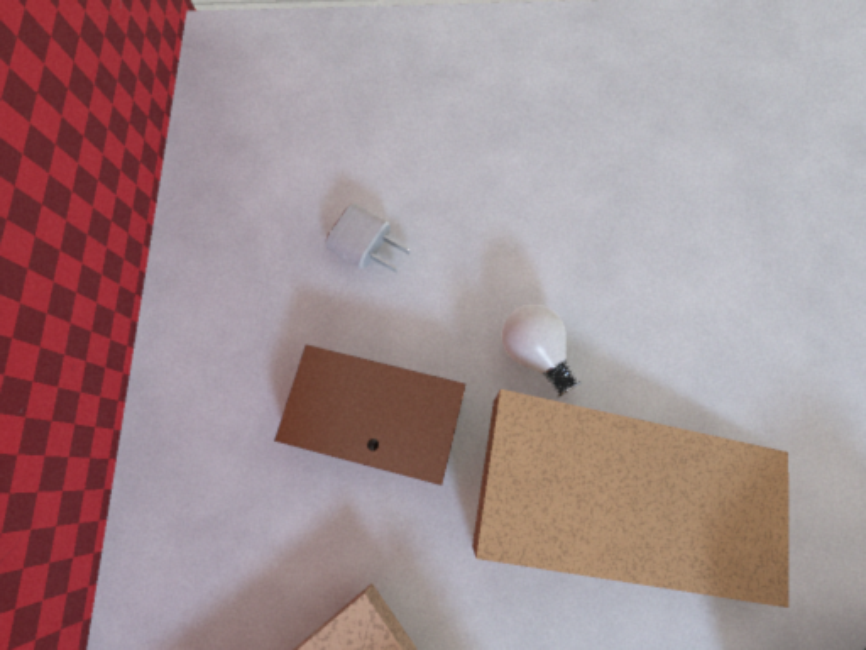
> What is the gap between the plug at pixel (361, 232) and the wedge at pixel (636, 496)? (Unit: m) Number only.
0.09
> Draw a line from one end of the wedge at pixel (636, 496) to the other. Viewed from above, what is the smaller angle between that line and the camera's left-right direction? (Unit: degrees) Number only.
10
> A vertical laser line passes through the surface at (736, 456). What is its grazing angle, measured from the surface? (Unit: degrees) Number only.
75
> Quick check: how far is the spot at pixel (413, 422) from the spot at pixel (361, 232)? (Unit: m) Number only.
0.11
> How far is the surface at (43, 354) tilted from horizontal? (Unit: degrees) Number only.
90
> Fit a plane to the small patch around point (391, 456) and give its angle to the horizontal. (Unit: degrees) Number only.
0
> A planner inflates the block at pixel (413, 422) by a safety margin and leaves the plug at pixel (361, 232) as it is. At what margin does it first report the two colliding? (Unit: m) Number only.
0.05
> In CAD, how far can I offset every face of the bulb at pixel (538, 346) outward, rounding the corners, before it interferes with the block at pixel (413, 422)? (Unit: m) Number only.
0.03
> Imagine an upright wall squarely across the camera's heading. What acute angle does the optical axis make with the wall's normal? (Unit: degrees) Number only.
74
